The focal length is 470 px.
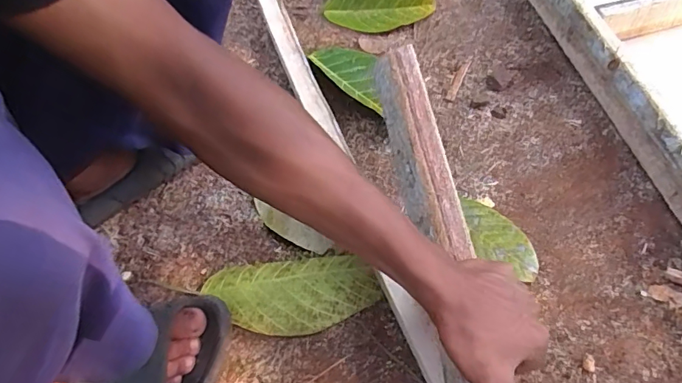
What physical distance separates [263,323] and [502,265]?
0.265m

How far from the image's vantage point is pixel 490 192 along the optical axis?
58.2 centimetres

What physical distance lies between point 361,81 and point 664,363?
50.3cm

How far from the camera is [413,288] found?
36.1 centimetres

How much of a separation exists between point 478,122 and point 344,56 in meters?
0.233

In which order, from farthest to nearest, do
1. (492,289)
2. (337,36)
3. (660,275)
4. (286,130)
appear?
(337,36)
(660,275)
(492,289)
(286,130)

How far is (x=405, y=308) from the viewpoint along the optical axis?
1.516 ft

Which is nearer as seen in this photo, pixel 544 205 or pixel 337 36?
pixel 544 205

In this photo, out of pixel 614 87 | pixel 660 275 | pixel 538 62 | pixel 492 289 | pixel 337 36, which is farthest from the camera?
pixel 337 36

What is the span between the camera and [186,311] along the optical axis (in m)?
0.507

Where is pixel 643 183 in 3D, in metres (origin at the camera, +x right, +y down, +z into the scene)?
(0.371, -0.009, 0.551)

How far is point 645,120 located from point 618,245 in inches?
6.11

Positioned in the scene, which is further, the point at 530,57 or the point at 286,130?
the point at 530,57

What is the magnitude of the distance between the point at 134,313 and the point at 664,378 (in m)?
0.479

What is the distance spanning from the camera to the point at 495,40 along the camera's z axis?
70.6 cm

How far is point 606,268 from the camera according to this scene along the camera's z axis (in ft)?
1.670

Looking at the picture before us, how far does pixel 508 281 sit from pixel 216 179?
40.5 centimetres

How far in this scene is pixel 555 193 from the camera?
0.568 meters

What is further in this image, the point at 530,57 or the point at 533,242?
the point at 530,57

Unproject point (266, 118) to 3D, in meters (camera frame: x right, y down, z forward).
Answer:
(-0.051, -0.051, 0.331)

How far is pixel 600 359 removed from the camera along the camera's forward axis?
45.9cm

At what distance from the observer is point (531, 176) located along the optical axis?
584 millimetres

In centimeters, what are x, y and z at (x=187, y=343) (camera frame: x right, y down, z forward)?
(-15.5, 15.4, 49.8)
